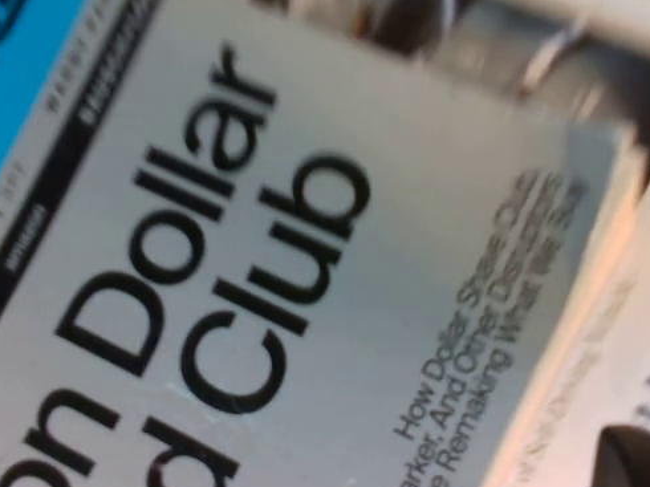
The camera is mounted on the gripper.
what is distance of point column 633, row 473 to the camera 9.9 centimetres.
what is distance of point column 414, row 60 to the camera 19.3 centimetres.
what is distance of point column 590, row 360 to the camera 17.4 centimetres.
